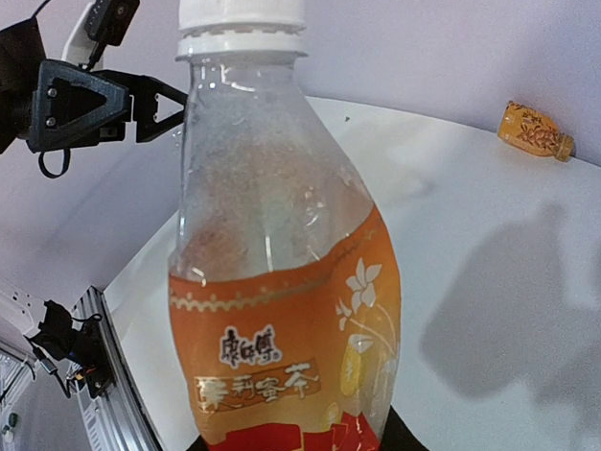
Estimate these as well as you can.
Tell me how far into the scene the spot at 459,117 sits, measured from the camera.
A: 52 cm
B: 98 cm
Answer:
A
Depth estimate for the spot at 126,61, please.
A: 57 cm
B: 108 cm
Answer:
A
If I'm looking through this camera, how far away is the spot at 81,339?
A: 77 cm
B: 33 cm
C: 50 cm
D: 22 cm
Answer:
C
From the camera, how far is the spot at 411,169?
A: 22 cm
B: 33 cm
C: 50 cm
D: 75 cm
Answer:
C
In the actual world, the spot at 459,117 is how far from the spot at 81,339?
A: 82 cm
B: 38 cm
C: 18 cm
Answer:
A
Of the spot at 122,342 and the spot at 541,30, which has the smaller depth?
A: the spot at 541,30
B: the spot at 122,342
Answer:
A
Give an estimate of the distance between the spot at 411,169 and the spot at 541,30.
A: 83 cm
B: 29 cm
C: 49 cm
Answer:
B
Kindly provide the distance between the spot at 126,61 and the spot at 107,360.
A: 89 cm
B: 61 cm
Answer:
B
